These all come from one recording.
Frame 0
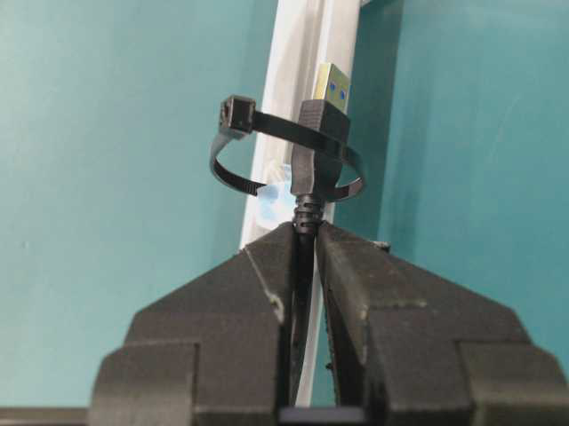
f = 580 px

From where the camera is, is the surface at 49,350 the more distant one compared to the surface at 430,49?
no
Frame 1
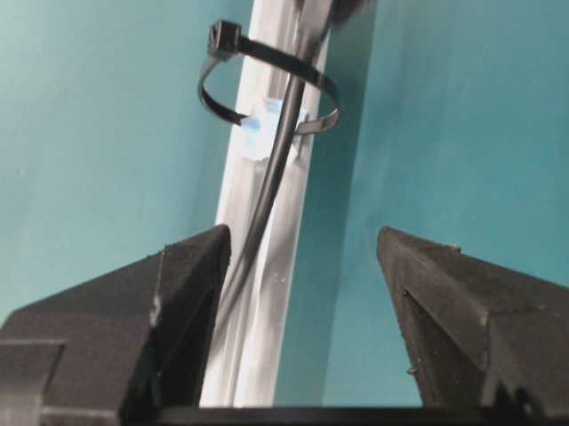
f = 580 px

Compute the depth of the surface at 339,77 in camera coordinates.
~24.0 centimeters
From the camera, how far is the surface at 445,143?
~24.0 centimeters
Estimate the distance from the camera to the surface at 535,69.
~25.0 centimeters
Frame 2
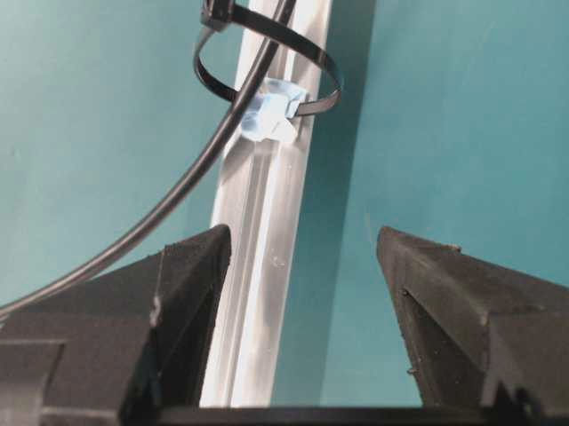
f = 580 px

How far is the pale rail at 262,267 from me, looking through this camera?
~19.9 centimeters
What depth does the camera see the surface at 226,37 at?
~23.4 centimeters
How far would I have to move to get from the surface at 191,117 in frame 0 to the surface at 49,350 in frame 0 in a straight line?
~10.1 centimeters
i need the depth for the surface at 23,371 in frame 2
~6.7 centimeters
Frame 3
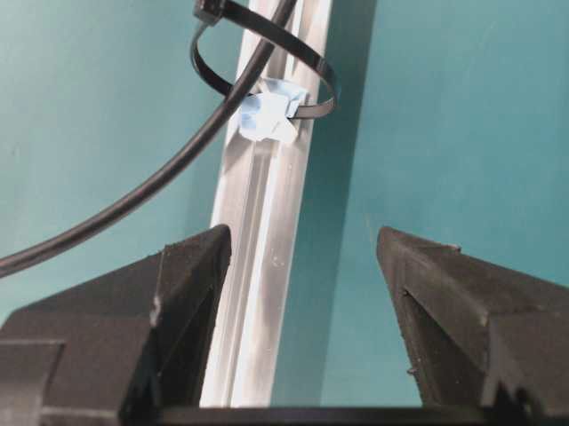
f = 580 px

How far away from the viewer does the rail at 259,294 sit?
~20.0 centimeters
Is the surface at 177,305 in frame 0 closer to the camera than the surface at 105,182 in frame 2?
yes
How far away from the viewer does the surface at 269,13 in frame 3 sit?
~20.8 centimeters
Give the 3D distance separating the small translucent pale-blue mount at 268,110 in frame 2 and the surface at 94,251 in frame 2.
~8.5 centimeters
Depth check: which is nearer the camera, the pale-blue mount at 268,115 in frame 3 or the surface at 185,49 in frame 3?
the pale-blue mount at 268,115 in frame 3
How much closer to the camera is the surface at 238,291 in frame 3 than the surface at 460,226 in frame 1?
3.4 centimeters
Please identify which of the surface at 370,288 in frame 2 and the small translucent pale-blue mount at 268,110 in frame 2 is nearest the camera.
the small translucent pale-blue mount at 268,110 in frame 2
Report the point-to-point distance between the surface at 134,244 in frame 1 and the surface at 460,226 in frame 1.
~13.0 centimeters
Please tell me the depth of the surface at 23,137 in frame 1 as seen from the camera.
~22.3 centimeters
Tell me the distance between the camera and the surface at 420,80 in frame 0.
~23.8 centimeters
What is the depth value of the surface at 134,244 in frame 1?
~22.1 centimeters
